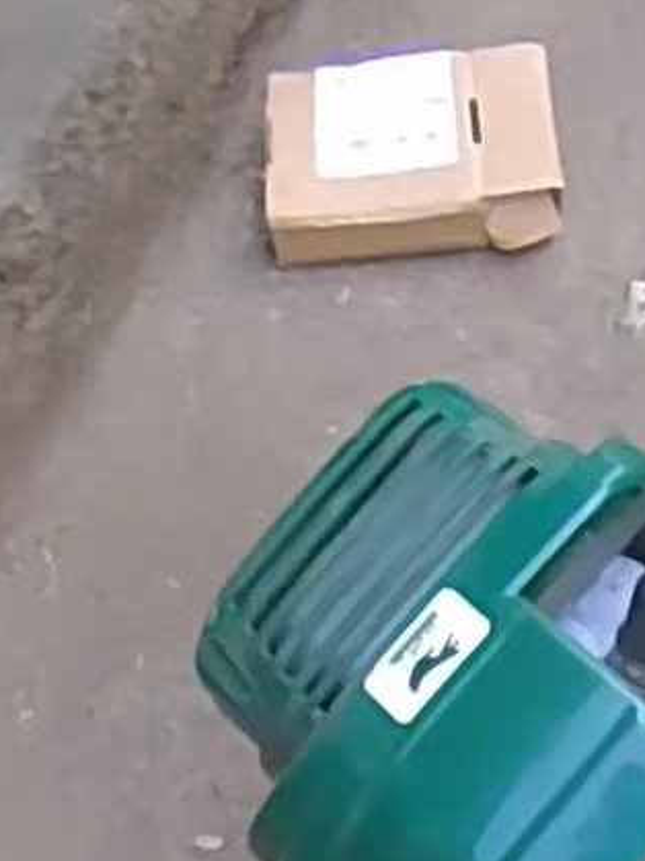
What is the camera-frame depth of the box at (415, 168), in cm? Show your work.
Edges: (264, 157), (560, 157)
Real size across the line of sight ≈ 16.6 cm
Size in pixels = 560 - 264 = 296 px
Focal length ≈ 1500 px
Distance = focal length * real size / size in pixels = 1500 * 16.6 / 296 = 84.1 cm
